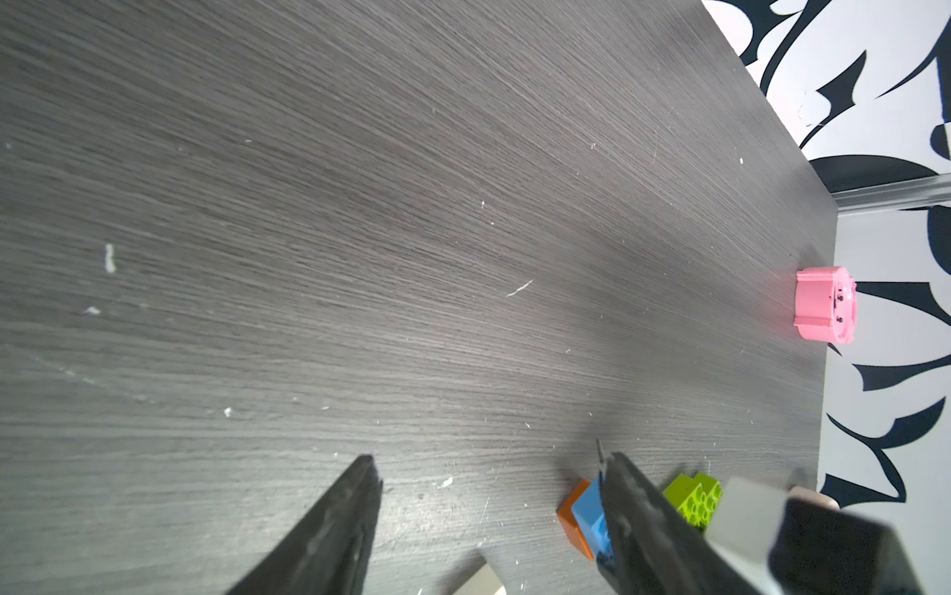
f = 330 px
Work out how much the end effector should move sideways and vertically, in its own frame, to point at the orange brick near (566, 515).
5.7 cm to the right / 15.0 cm down

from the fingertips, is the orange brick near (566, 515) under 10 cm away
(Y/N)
N

